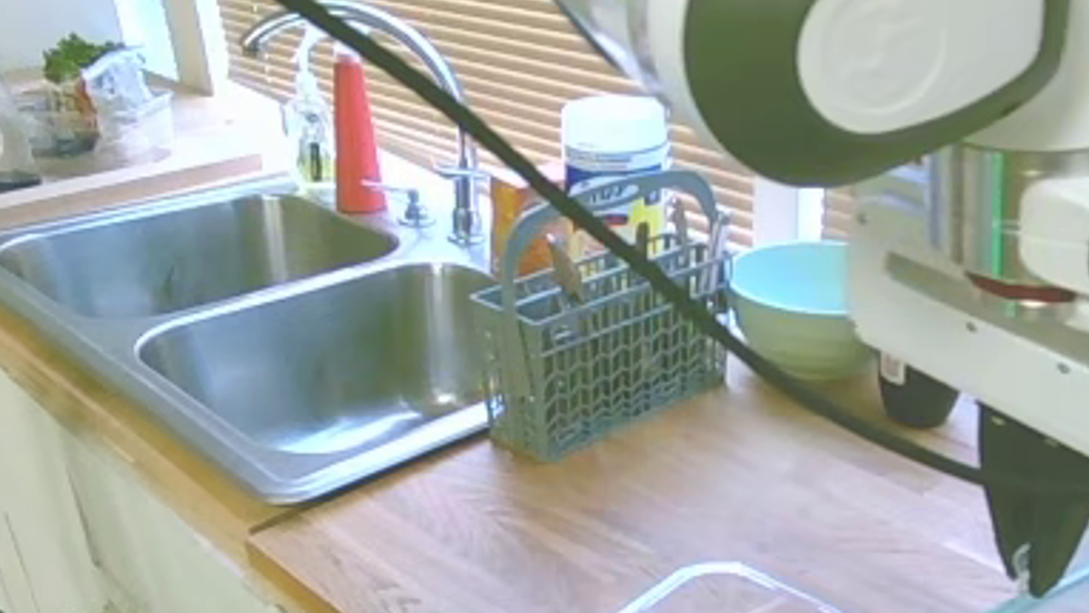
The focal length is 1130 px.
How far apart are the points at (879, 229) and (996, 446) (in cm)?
10.3
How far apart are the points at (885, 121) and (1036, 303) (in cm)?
13.5
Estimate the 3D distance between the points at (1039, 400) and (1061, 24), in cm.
15.7
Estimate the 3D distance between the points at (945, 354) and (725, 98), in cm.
19.6
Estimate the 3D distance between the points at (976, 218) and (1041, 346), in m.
0.065
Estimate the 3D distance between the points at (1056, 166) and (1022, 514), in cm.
17.7
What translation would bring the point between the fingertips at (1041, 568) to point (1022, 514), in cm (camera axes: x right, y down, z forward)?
-1.6, -2.5, -2.4
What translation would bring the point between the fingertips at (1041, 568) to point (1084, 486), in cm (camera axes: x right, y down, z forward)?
0.3, -3.8, -4.8
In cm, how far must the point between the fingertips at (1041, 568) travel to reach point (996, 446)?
6.9
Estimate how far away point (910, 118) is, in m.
0.301
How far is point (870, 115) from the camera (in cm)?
29.8
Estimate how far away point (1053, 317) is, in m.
0.405
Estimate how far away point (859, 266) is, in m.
0.480
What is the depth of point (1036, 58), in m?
0.305
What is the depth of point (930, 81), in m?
0.298
